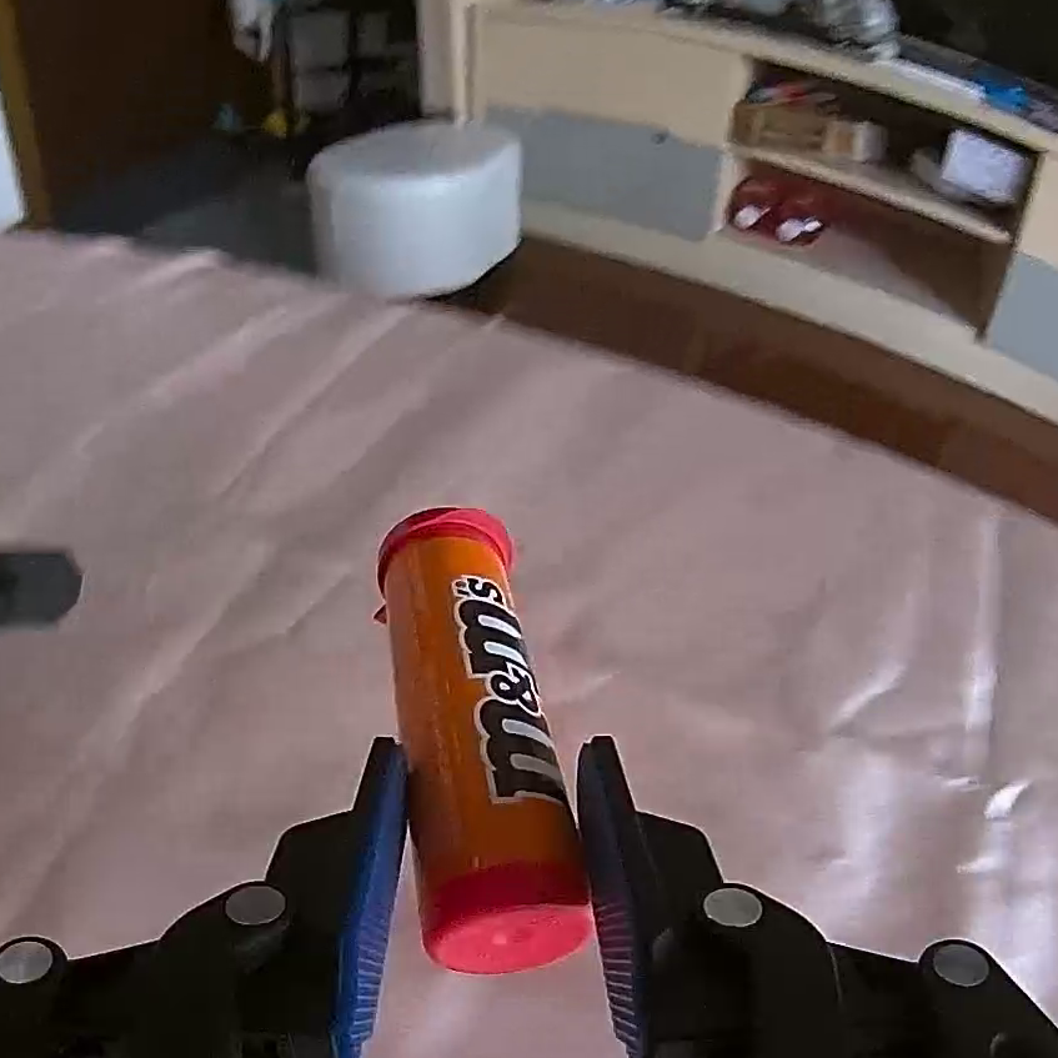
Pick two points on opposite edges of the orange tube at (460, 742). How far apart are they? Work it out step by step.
Actual size ≈ 2.2 cm
Endpoints: (404, 751), (548, 729)
Apparent size = √((548 − 404)² + (751 − 729)²) = 146 px
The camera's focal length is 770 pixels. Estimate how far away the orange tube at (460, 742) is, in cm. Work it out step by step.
Distance = focal length × actual size / apparent size = 770 × 2.2 / 146 = 11.6 cm
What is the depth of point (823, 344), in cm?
118.6
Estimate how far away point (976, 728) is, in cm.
20.7
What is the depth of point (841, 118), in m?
1.048
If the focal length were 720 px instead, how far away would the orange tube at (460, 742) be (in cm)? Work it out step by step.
Distance = focal length × actual size / apparent size = 720 × 2.2 / 146 = 10.8 cm
